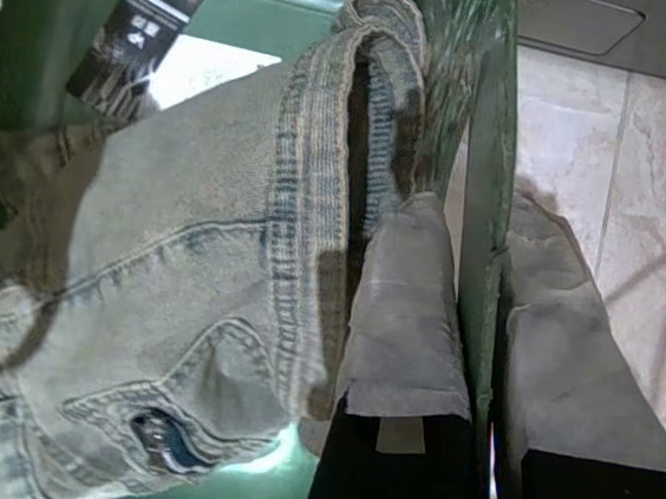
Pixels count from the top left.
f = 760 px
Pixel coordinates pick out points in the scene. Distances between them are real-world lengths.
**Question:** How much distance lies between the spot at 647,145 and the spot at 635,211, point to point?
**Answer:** 6.3 cm

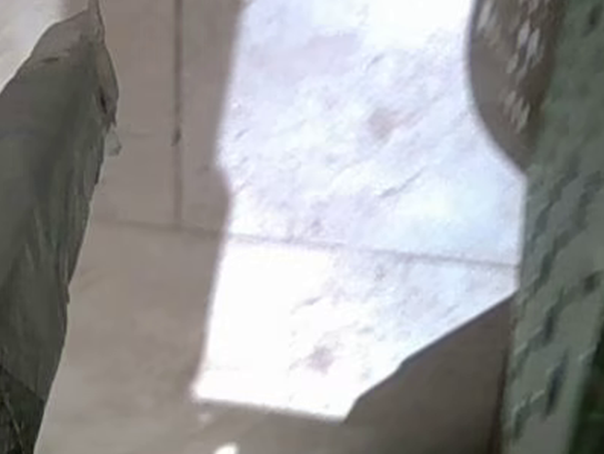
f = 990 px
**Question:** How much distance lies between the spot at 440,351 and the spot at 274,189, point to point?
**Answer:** 15.3 cm

